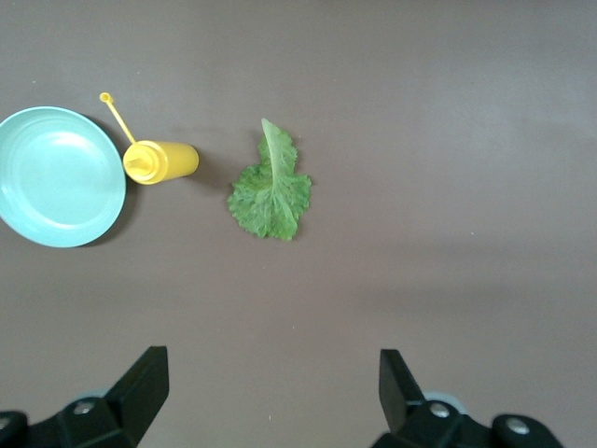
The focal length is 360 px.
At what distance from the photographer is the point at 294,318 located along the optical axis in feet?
1.892

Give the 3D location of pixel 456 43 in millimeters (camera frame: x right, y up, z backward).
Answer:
(218, 256, -502)

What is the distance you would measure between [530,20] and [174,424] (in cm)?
83.1

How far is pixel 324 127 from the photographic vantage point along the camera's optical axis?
522 mm

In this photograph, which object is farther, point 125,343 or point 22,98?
point 125,343

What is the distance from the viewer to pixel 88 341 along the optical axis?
581 mm

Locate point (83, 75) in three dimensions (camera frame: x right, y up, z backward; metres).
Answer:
(-0.307, 0.212, -0.504)

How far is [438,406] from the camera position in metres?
0.104

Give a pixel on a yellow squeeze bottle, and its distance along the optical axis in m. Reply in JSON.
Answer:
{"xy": [161, 161], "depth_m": 0.393}

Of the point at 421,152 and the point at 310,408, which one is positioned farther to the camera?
the point at 310,408

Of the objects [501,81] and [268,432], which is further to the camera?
[268,432]

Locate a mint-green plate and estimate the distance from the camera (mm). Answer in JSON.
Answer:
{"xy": [56, 175], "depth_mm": 523}

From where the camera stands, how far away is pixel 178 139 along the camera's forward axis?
0.523 m

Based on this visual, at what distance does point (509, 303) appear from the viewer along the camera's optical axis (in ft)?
1.888

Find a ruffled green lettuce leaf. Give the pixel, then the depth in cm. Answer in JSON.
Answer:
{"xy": [270, 187], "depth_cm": 51.9}

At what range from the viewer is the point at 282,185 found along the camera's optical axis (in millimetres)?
519

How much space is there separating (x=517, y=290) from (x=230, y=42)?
574 mm

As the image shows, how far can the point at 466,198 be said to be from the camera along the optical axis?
1.781 feet

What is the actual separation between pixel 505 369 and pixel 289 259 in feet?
1.333

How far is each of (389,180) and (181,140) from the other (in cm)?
31.1
